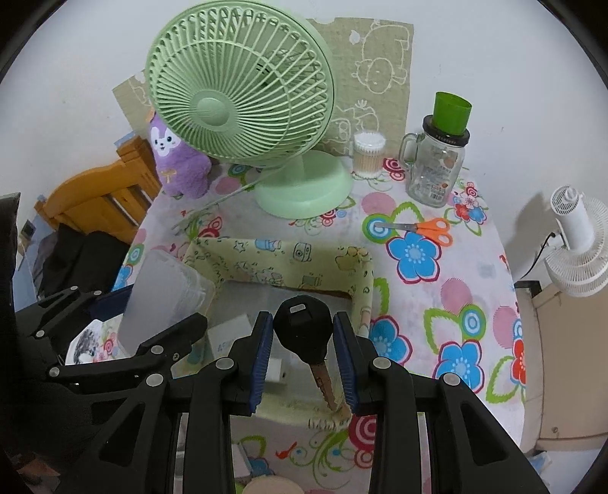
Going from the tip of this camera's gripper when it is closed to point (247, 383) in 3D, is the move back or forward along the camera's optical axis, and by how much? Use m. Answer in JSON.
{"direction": "back", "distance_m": 0.058}

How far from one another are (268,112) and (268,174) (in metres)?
0.206

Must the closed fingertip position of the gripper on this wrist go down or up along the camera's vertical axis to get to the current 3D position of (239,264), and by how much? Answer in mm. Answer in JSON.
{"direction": "up", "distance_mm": 31}

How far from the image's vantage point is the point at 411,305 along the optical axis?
0.273 metres

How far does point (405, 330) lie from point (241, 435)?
0.787 ft

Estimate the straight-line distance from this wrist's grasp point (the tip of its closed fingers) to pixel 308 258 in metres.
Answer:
0.103

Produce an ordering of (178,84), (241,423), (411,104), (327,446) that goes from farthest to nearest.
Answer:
(411,104)
(241,423)
(327,446)
(178,84)

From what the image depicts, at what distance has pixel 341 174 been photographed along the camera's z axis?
38.4 cm

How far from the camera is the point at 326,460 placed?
0.628 feet

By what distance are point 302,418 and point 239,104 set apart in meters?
0.262

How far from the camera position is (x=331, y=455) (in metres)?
0.194

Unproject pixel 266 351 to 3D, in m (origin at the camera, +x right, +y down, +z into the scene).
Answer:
(-0.016, 0.041, 0.098)

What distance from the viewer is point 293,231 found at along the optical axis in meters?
0.357

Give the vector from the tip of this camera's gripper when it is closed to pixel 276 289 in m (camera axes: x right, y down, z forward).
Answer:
(-0.034, 0.002, 0.173)

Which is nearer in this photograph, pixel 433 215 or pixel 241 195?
pixel 433 215

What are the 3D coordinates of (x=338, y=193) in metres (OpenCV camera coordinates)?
(0.060, -0.110, 0.373)

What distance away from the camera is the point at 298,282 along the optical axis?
267 mm

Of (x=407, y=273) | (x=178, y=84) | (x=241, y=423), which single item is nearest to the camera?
(x=178, y=84)

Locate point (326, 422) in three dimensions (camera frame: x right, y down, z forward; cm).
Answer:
(1.8, 11.9, 14.0)

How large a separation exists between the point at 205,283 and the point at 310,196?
0.871 ft

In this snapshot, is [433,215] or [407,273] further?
[433,215]

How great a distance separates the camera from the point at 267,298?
297 mm

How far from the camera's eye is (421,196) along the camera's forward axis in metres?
0.339

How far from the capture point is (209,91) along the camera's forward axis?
158 millimetres

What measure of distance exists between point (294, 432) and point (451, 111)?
433 millimetres

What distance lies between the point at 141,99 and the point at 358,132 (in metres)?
0.463

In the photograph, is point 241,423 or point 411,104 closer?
point 241,423
